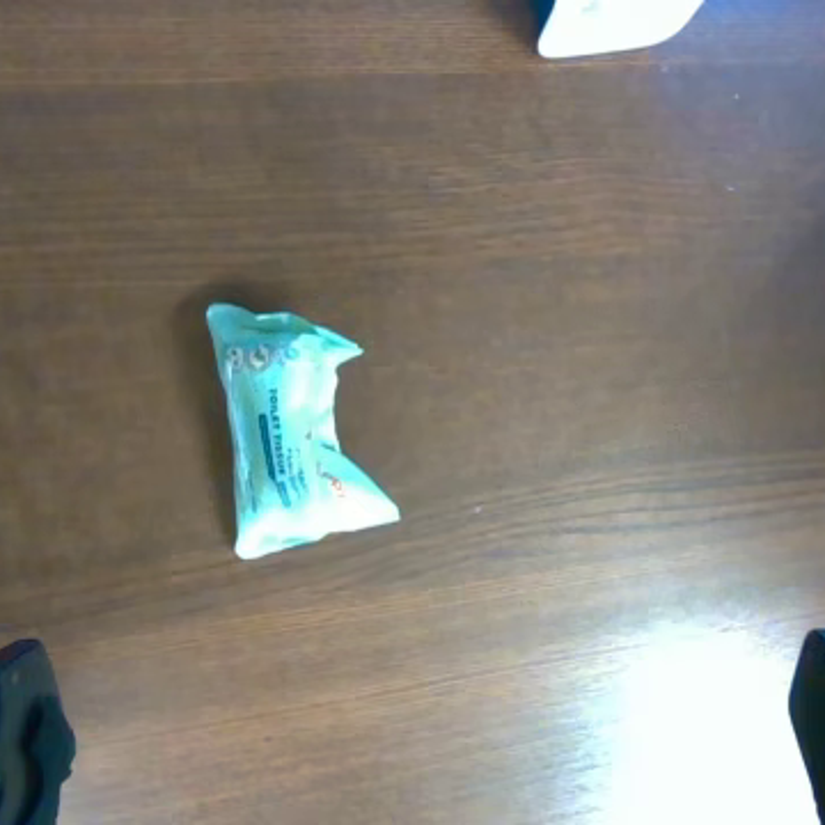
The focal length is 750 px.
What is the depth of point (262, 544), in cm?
37.8
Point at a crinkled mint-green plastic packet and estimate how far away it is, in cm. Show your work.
Location: (308, 496)
Opposite edges: (289, 314), (318, 539)
Span in pixels = √((318 - 289)² + (539 - 314)²) = 227 px
True span ≈ 11.2 cm
Depth = focal length × true span / span in pixels = 750 × 11.2 / 227 = 37.0 cm
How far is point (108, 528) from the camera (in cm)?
37.7
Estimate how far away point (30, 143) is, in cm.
36.5
